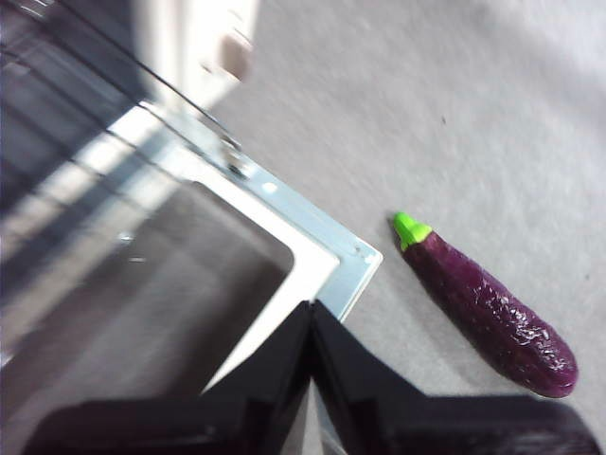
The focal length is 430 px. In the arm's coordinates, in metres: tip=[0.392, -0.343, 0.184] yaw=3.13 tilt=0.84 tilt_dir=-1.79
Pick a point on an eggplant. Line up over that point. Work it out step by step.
Eggplant: pixel (516, 341)
Where the gripper would land: (251, 392)
Gap right in the picture ≈ 0.175 m
Gap up in the picture ≈ 0.033 m
Picture right, in the arm's axes = (cos(yaw), sin(yaw)) = (cos(3.13), sin(3.13)) = (-1.000, 0.012)
Picture up, in the arm's axes = (-sin(yaw), cos(yaw)) = (-0.012, -1.000)
Move = gap right · picture right + gap up · picture up = 0.175 · (-1.000, 0.012) + 0.033 · (-0.012, -1.000) = (-0.175, -0.031) m
Goal = tip + move = (0.392, -0.343) + (-0.175, -0.031) = (0.217, -0.374) m
Distance to move = √((-0.175)² + (-0.031)²) = 0.178 m
Already lined up (within 0.02 m)? 0.178 ≥ 0.02, so no
